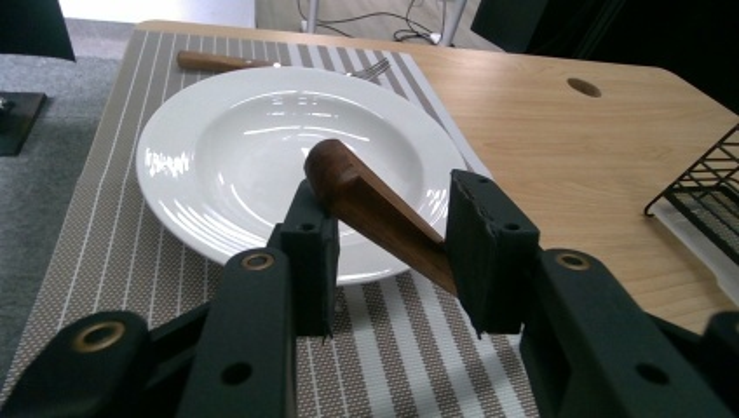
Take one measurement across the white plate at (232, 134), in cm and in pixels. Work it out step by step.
Real size ≈ 20.7 cm
Edge pixels: (139, 180), (447, 136)
Apparent size = √((447 − 139)² + (180 − 136)²) = 311 px
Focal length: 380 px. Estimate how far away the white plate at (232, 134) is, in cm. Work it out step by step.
Distance from the camera = focal length × real size ÷ apparent size = 380 × 20.7 ÷ 311 = 25.3 cm
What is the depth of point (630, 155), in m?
0.407
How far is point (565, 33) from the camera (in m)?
1.748
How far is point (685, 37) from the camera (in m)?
1.267
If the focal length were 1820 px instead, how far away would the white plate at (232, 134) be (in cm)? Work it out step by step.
Distance from the camera = focal length × real size ÷ apparent size = 1820 × 20.7 ÷ 311 = 121.1 cm
